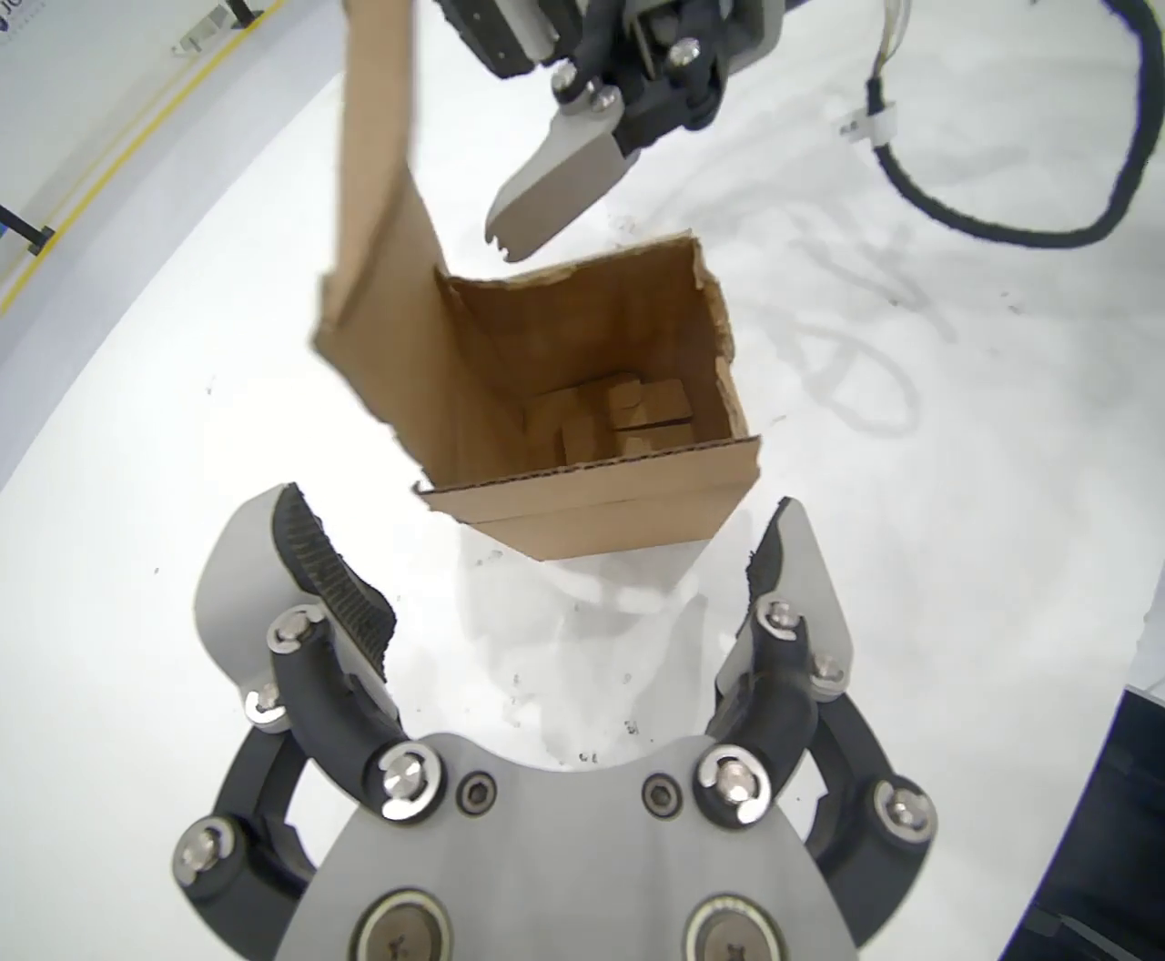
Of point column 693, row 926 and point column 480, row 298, point column 693, row 926 is higher.
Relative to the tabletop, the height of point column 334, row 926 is 13.9 cm.
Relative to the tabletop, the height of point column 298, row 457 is 0.0 cm.
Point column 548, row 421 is 1.6 cm above the tabletop.
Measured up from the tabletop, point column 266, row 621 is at 12.3 cm.
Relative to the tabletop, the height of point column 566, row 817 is 13.0 cm.
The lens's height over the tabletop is 19.2 cm.
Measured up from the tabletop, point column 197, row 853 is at 13.4 cm.
